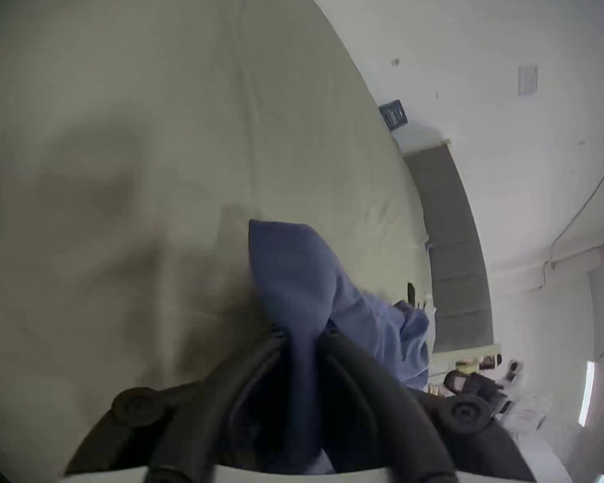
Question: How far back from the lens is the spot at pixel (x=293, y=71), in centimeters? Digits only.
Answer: 23.3

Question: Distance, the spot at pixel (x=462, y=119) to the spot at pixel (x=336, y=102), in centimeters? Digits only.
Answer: 121.3

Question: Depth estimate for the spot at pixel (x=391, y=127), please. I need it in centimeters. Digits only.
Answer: 114.9

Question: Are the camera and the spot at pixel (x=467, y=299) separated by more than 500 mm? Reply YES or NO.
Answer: YES

